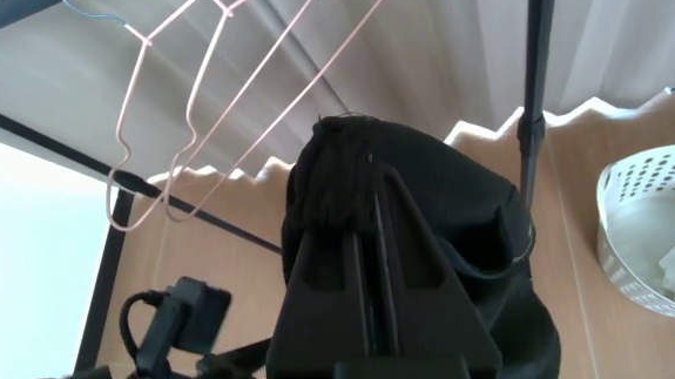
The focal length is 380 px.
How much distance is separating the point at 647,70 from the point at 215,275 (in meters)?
1.638

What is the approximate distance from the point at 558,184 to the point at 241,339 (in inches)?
49.62

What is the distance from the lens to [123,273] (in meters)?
1.857

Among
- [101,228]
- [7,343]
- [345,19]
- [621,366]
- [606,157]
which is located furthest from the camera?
[101,228]

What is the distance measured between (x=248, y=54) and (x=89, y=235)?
132.9 cm

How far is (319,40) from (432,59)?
1.036 ft

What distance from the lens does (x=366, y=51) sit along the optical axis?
38.03 inches

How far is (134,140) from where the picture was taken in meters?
1.458

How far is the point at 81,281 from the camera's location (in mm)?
1696

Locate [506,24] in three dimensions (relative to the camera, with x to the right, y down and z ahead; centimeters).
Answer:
(38.4, -37.7, 86.9)

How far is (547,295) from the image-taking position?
1132 mm

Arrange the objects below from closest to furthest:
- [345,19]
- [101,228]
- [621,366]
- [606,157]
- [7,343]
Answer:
1. [345,19]
2. [621,366]
3. [606,157]
4. [7,343]
5. [101,228]

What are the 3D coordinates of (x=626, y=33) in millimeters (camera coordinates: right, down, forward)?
(690, -374, 916)

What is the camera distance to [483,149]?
4.488 feet

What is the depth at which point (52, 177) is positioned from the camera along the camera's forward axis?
161.0cm

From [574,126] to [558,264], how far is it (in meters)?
0.473

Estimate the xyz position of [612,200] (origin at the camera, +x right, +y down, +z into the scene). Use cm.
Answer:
(73.3, 2.8, 102.6)

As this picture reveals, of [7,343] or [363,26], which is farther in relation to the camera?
[7,343]

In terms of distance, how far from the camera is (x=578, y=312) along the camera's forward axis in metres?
1.093

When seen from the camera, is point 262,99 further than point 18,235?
No

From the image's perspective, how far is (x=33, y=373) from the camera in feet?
4.962

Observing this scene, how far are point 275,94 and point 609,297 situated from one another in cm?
110.9
